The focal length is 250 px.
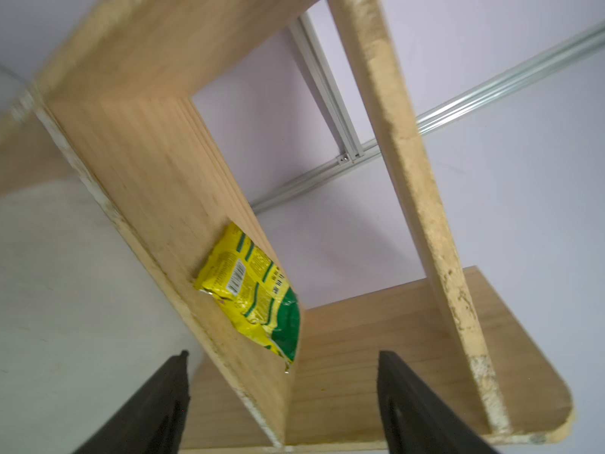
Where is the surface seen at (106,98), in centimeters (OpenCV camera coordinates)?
(-16.9, -10.3, 20.2)

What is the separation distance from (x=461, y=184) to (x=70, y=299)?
0.646 metres

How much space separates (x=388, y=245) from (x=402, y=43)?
32.3 centimetres

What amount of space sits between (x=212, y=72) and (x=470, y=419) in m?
0.421

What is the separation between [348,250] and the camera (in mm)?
543

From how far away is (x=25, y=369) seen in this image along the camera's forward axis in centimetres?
25.8

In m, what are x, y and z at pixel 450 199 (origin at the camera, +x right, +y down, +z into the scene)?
(0.268, -0.047, 0.490)

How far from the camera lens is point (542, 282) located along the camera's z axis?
392 millimetres

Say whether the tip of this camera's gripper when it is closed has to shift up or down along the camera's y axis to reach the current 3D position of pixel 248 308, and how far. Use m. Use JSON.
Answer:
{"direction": "down", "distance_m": 0.029}

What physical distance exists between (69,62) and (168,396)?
197mm

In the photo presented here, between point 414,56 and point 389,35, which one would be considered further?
point 414,56

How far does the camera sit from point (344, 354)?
1.163 ft

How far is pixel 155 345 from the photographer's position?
0.407 m

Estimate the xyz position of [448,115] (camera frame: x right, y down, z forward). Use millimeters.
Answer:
(294, -211, 542)

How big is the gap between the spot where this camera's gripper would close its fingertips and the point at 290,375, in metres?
0.289

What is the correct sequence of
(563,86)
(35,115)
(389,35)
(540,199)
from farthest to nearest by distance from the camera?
(563,86), (540,199), (35,115), (389,35)

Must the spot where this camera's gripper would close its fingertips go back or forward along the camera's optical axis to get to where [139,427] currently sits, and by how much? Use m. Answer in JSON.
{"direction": "back", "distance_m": 0.033}

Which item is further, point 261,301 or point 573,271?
point 573,271

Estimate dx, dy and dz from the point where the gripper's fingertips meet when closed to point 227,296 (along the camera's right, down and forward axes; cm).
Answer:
(-6.7, 1.5, 15.2)

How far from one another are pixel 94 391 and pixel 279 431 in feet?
0.806

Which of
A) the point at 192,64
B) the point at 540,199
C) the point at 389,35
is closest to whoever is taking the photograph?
the point at 389,35

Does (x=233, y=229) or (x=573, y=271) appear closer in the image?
(x=233, y=229)

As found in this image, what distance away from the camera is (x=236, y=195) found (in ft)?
1.205

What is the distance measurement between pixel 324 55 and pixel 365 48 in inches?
13.15

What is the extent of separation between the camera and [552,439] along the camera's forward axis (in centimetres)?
21.6

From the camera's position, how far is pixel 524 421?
22.4 cm

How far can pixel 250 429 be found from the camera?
322mm
